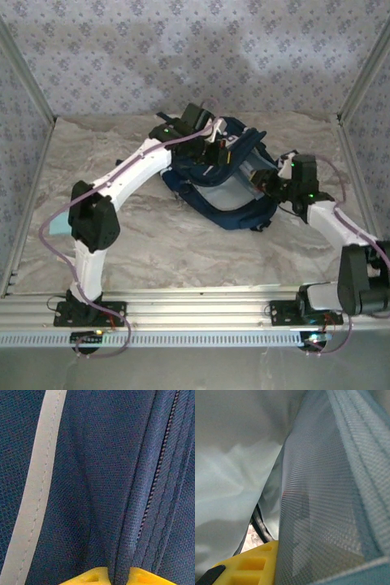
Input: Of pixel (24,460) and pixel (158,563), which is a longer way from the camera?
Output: pixel (24,460)
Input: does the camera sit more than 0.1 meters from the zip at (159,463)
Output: no
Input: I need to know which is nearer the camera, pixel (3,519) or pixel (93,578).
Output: pixel (93,578)
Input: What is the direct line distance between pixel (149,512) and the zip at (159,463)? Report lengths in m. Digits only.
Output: 0.017
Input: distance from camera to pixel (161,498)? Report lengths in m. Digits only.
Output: 0.086
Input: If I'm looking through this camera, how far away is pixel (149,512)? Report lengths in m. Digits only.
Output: 0.084
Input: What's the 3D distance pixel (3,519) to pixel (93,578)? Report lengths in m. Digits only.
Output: 0.059
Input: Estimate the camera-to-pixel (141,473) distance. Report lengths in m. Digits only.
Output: 0.081
